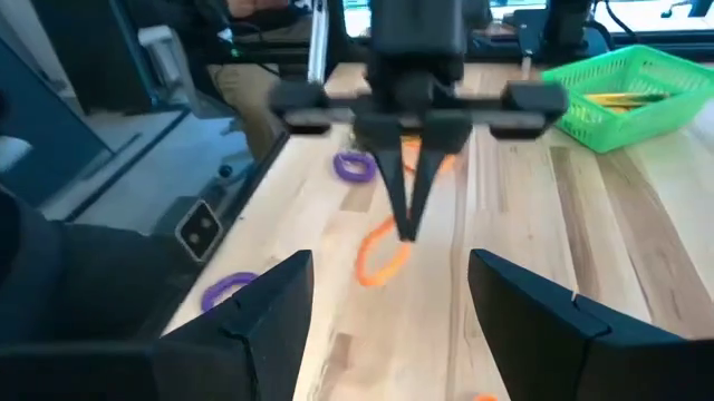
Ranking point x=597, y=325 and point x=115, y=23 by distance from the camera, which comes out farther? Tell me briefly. Point x=115, y=23.
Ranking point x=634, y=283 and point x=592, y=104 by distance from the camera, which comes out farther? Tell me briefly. Point x=592, y=104.
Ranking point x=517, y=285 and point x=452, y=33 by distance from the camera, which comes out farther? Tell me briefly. Point x=452, y=33.
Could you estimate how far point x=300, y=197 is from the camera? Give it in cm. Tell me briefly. 38.6 centimetres, roughly.
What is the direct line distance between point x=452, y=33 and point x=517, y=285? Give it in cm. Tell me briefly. 13.7 centimetres or so.
